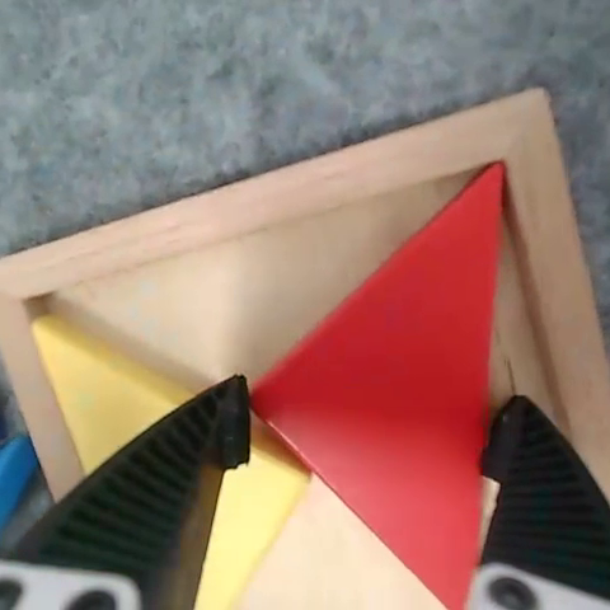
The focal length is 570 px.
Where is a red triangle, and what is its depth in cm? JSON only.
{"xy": [379, 397], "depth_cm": 11.4}
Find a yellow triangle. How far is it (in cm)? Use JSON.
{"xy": [111, 397], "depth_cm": 12.7}
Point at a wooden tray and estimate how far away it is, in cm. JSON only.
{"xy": [203, 285], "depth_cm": 12.4}
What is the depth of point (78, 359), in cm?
12.7
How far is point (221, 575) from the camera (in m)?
0.13
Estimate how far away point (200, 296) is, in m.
0.12
